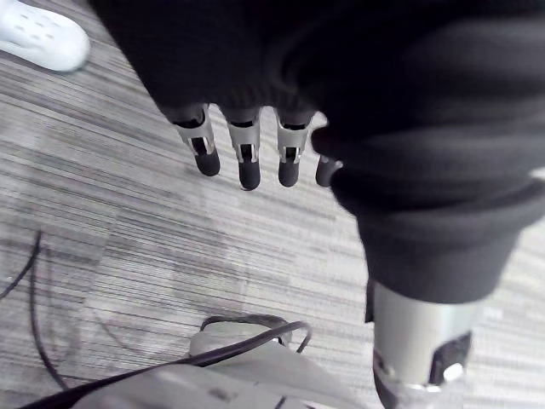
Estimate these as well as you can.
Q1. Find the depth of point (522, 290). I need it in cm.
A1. 83.3 cm

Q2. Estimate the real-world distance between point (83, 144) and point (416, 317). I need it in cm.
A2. 69.5 cm

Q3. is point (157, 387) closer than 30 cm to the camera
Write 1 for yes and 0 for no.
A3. 1

